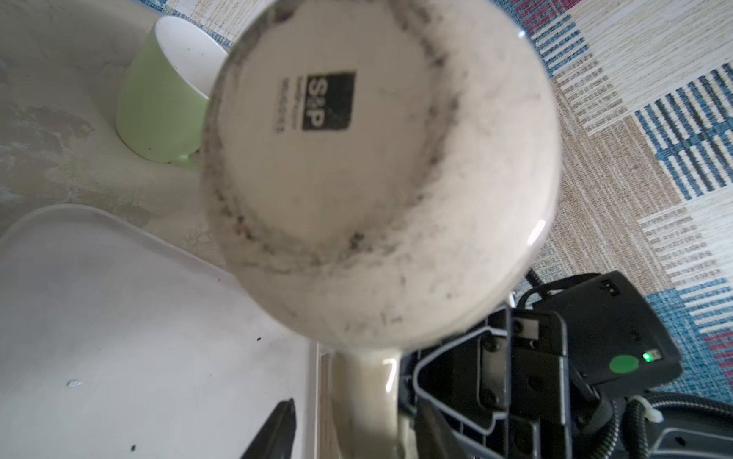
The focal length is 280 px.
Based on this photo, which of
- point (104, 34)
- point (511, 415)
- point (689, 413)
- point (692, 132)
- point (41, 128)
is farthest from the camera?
point (692, 132)

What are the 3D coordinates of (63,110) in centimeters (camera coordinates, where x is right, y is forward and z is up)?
(-25.1, 22.3, 9.2)

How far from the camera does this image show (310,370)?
0.324m

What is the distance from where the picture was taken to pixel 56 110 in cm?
21.8

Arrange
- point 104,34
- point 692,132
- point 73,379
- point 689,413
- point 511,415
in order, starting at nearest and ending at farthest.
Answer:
point 511,415 < point 73,379 < point 689,413 < point 104,34 < point 692,132

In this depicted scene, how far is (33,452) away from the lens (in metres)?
0.145

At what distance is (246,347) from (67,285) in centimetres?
14.1

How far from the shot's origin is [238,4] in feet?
1.474

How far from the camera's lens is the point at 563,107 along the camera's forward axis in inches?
20.99

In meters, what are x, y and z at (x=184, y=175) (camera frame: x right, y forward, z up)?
(-0.194, 0.295, 0.054)

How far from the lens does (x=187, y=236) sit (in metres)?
0.269

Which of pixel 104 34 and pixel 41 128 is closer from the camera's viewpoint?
pixel 41 128

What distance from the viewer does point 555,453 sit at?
0.131m

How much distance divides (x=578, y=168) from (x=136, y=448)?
0.686 m

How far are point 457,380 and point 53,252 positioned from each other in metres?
0.260

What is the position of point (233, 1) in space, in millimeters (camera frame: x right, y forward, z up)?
(-214, 442, 342)

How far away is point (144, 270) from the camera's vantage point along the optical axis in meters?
0.223

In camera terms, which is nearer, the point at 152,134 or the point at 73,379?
the point at 73,379

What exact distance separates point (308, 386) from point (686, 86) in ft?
2.286

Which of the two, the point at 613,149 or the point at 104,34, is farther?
the point at 613,149

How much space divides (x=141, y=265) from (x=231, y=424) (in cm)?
14.1

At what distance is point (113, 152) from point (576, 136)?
26.71 inches

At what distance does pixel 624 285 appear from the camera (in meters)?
0.183
